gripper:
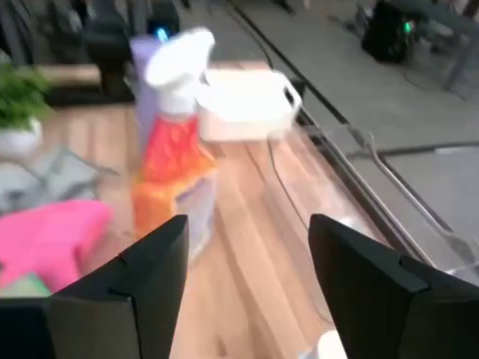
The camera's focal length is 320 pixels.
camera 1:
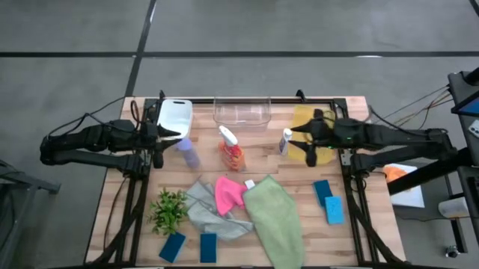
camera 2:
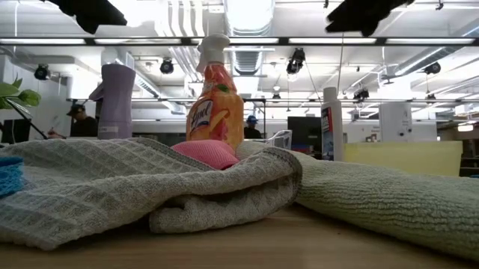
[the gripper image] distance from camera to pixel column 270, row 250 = 0.45 m
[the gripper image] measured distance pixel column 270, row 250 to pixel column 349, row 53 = 3.33 m
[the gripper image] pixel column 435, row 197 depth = 1.87 m
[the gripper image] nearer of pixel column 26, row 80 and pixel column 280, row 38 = Pixel column 26, row 80
